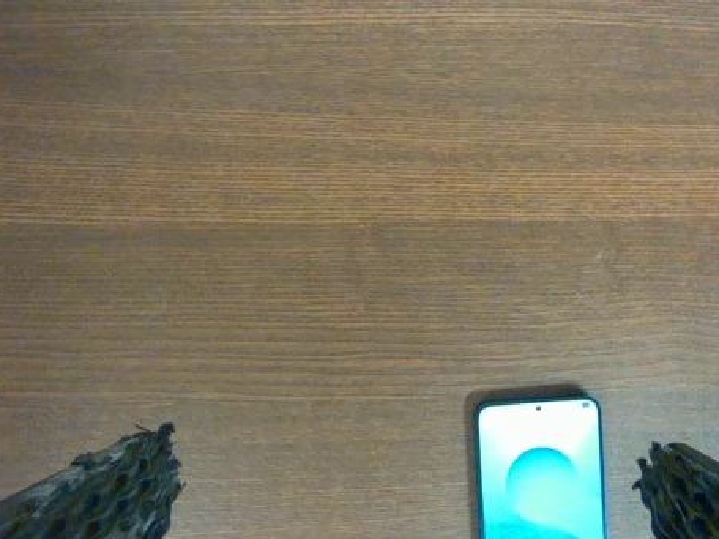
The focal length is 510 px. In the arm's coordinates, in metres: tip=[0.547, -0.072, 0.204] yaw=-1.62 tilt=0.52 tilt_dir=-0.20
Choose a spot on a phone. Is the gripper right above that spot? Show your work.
Phone: at (540, 464)
Where the gripper would land: (387, 360)
Offset right in the image ≈ 0.090 m
Offset up in the image ≈ -0.060 m
Image right, in the arm's axes = (cos(yaw), sin(yaw)) = (cos(-1.62), sin(-1.62)) = (-0.049, -0.999)
Image up, in the arm's axes = (-sin(yaw), cos(yaw)) = (0.999, -0.049)
Move = offset right · image right + offset up · image up = 0.090 · (-0.049, -0.999) + (-0.060) · (0.999, -0.049) = (-0.064, -0.087) m
Target = tip + move = (0.547, -0.072) + (-0.064, -0.087) = (0.483, -0.159) m
Distance to move = √((-0.064)² + (-0.087)²) = 0.108 m
Lined up (within 0.02 m)? 0.108 ≥ 0.02, so no
